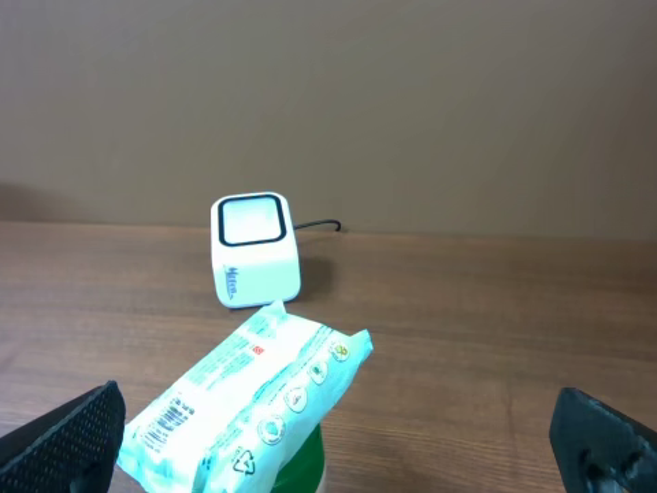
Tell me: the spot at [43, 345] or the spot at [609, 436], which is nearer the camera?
The spot at [609, 436]
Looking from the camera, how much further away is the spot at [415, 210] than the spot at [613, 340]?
218 millimetres
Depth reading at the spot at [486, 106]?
526 millimetres
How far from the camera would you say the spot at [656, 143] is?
508 millimetres
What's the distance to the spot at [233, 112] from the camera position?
590 millimetres
